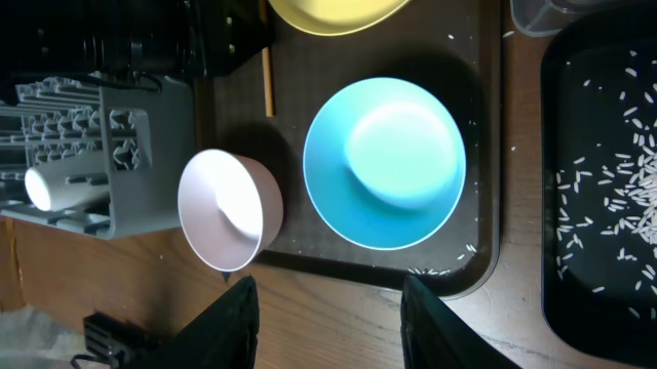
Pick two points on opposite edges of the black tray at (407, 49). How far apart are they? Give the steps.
Physical size ≈ 21.3 cm
Opposite edges: (358, 33), (358, 281)
Apparent size = 281 - 33 = 248 px
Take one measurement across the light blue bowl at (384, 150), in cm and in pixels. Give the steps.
Physical size ≈ 12.2 cm
Opposite edges: (384, 78), (384, 249)
Apparent size = 249 - 78 = 171 px
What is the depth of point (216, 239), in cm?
36.1
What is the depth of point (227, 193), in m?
0.368
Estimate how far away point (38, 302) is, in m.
0.739
